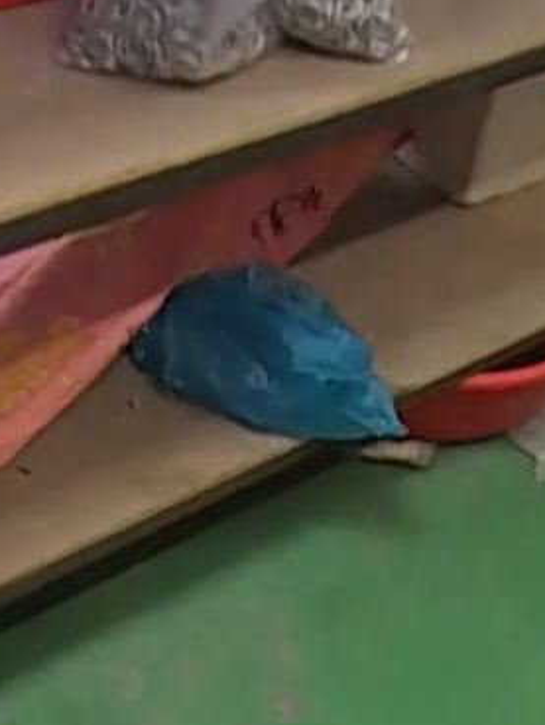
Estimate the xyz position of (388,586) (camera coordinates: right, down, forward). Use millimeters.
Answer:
(134, 259, 1324)

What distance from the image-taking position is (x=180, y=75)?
90.6cm

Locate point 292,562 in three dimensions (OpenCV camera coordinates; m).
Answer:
(0.023, 0.233, 1.334)

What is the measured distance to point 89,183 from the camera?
2.691ft

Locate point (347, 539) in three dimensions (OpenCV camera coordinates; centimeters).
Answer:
(8.9, 21.0, 136.7)

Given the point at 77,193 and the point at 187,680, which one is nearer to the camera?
the point at 77,193

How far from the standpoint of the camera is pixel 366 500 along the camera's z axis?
1403 millimetres

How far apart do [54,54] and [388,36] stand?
261 mm

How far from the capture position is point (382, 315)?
4.422ft

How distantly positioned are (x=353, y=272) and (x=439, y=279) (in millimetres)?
106

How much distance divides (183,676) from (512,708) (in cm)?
35.1

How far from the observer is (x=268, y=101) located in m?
0.918

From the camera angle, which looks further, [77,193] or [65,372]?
[65,372]

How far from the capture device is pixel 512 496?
1.396 metres

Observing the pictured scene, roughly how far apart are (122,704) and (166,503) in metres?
0.243

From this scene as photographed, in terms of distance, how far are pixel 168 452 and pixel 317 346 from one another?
0.184 meters

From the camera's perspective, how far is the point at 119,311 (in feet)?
3.819

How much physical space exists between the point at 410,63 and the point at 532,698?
65.5 cm

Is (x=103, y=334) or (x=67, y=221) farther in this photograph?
(x=103, y=334)

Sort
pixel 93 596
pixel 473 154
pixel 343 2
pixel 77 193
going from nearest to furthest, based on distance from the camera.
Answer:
pixel 77 193 < pixel 343 2 < pixel 93 596 < pixel 473 154

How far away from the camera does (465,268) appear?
1413 millimetres

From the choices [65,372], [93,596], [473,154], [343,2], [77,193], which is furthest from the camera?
[473,154]

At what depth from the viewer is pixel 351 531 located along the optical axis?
1.375m
